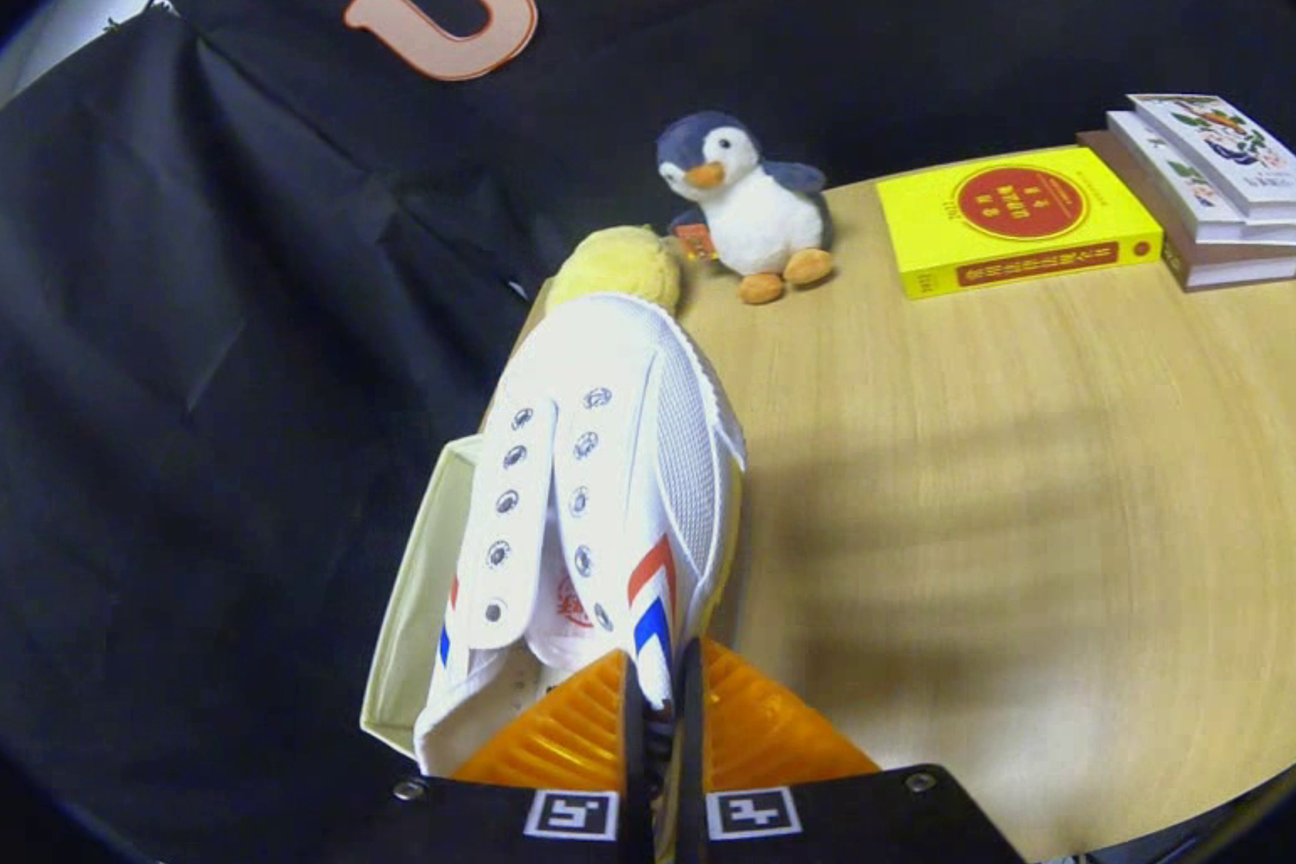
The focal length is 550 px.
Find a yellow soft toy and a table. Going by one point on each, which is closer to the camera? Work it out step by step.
Yellow soft toy: at (614, 264), depth ≈ 56.6 cm
Table: at (1081, 500), depth ≈ 29.1 cm
Depths: 29.1 < 56.6
Closer to the camera: table
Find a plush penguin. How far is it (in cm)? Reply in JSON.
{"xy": [753, 205], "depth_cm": 49.8}
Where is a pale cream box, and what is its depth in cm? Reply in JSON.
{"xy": [417, 600], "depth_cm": 36.7}
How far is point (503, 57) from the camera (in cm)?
62.8
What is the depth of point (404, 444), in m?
1.11
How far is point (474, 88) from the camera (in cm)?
69.7
